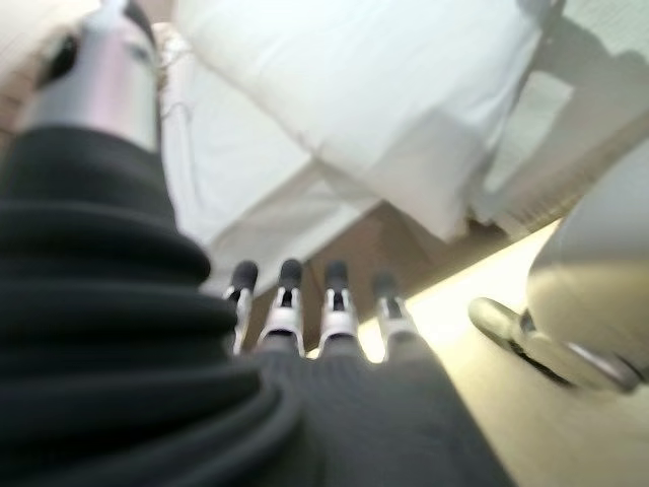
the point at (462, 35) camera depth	40.9cm
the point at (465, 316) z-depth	68.4cm
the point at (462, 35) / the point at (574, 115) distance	19.6cm
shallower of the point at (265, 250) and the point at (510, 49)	the point at (510, 49)
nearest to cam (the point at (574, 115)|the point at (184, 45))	the point at (574, 115)
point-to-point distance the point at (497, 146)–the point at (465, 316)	37.7cm
